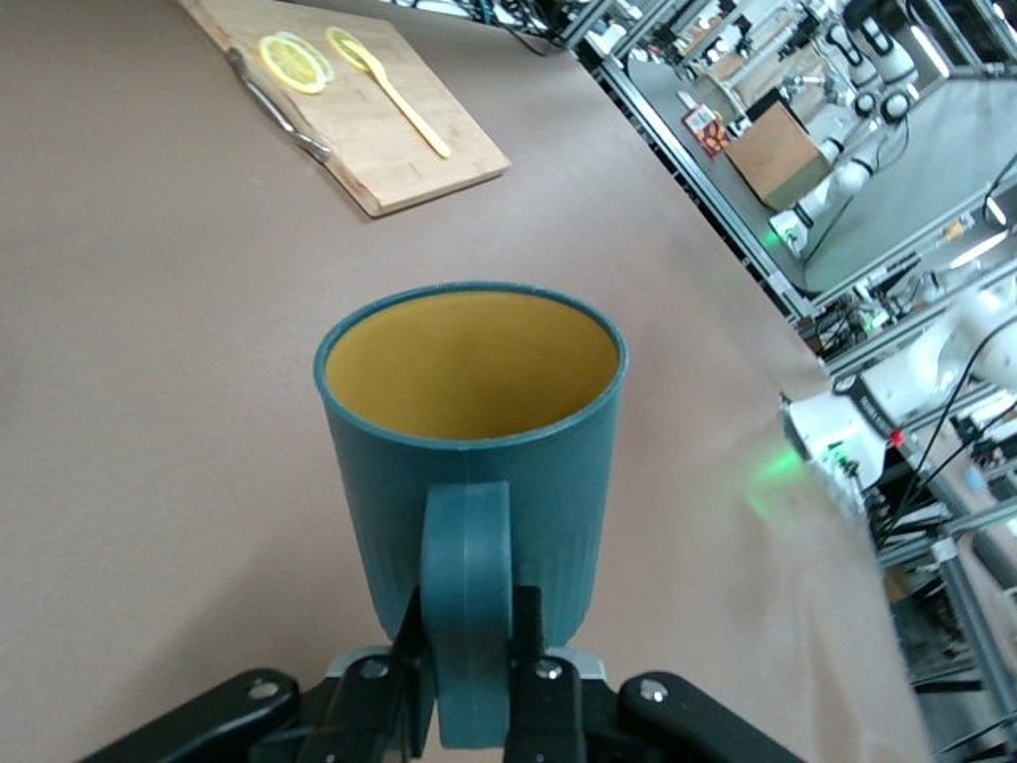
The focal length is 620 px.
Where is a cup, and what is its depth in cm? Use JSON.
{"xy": [471, 396], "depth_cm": 20.2}
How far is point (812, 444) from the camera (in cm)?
108.7
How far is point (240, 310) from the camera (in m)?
0.378
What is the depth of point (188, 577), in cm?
27.3
